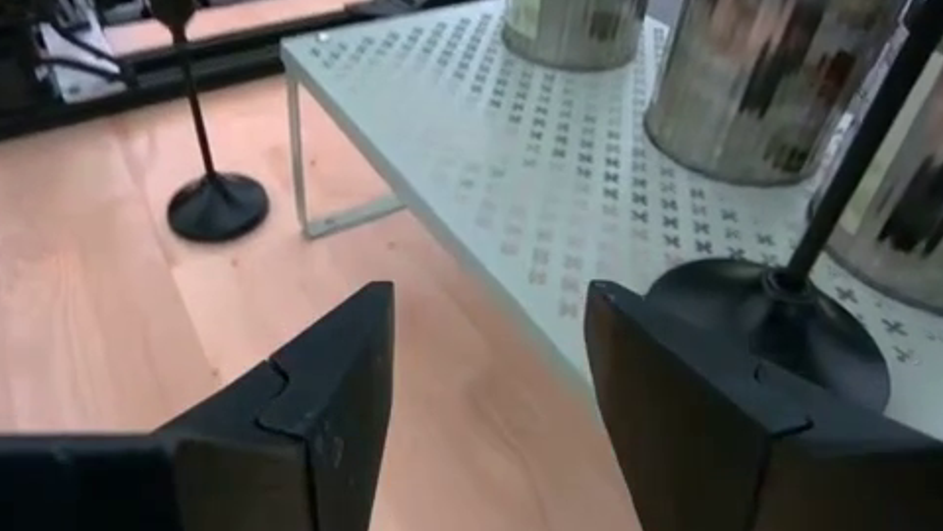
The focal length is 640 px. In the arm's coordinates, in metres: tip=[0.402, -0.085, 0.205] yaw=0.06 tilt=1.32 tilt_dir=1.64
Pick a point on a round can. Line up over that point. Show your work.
Round can: pixel (940, 238)
Going straight down, the gripper lands: below the picture
Offset right in the picture ≈ 0.147 m
Offset up in the picture ≈ 0.074 m
Picture right, in the arm's axes = (cos(yaw), sin(yaw)) = (cos(0.06), sin(0.06)) = (0.998, 0.060)
Picture up, in the arm's axes = (-sin(yaw), cos(yaw)) = (-0.060, 0.998)
Move = offset right × picture right + offset up × picture up = 0.147 × (0.998, 0.060) + 0.074 × (-0.060, 0.998) = (0.142, 0.083) m
New position = tip + move = (0.402, -0.085) + (0.142, 0.083) = (0.544, -0.002) m
Length of the move = √(0.142² + 0.083²) = 0.164 m
Lined up to begin with (within 0.02 m)? 0.164 ≥ 0.02, so no
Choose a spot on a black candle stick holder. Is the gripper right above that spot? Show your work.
Black candle stick holder: pixel (747, 299)
Going straight down, the gripper lands: below the picture
Offset right in the picture ≈ 0.076 m
Offset up in the picture ≈ 0.049 m
Picture right, in the arm's axes = (cos(yaw), sin(yaw)) = (cos(0.06), sin(0.06)) = (0.998, 0.060)
Picture up, in the arm's axes = (-sin(yaw), cos(yaw)) = (-0.060, 0.998)
Move = offset right × picture right + offset up × picture up = 0.076 × (0.998, 0.060) + 0.049 × (-0.060, 0.998) = (0.073, 0.053) m
New position = tip + move = (0.402, -0.085) + (0.073, 0.053) = (0.475, -0.032) m
Length of the move = √(0.073² + 0.053²) = 0.090 m
Lined up (within 0.02 m)? 0.090 ≥ 0.02, so no
